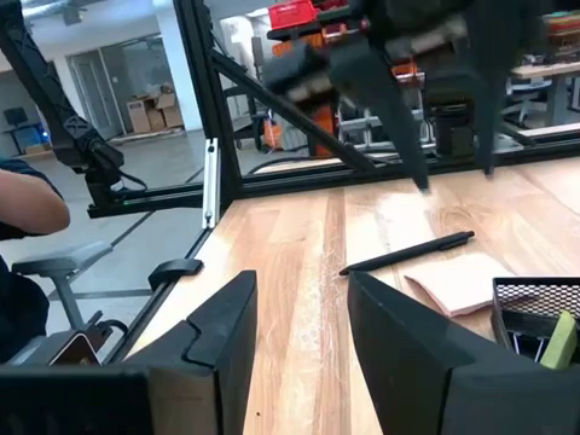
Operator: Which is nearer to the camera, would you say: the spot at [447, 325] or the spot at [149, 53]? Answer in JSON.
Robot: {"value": "spot at [447, 325]"}
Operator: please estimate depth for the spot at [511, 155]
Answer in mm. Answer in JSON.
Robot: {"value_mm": 577}
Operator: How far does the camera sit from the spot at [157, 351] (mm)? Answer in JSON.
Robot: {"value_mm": 62}
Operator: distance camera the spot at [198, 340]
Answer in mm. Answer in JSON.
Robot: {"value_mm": 66}
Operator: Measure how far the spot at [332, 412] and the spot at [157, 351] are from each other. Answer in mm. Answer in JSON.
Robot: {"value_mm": 208}
